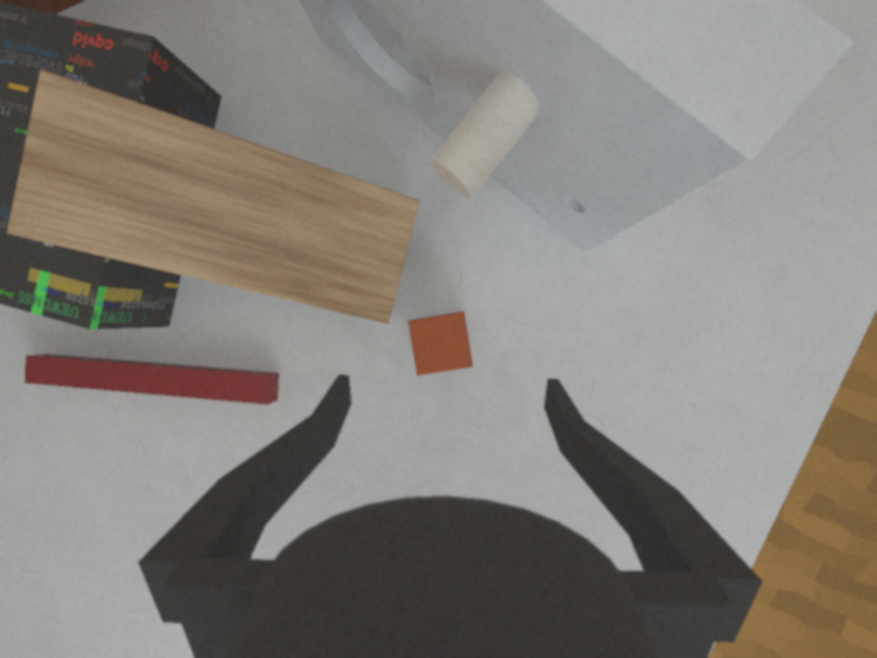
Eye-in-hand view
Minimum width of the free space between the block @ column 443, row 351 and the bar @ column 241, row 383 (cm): 8 centimetres
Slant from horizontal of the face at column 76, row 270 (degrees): 0°
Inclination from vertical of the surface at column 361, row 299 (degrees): 67°
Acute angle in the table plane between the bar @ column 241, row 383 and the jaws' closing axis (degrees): 3°
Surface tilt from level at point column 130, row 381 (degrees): 0°
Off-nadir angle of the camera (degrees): 5°
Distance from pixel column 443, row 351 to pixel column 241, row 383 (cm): 11 centimetres
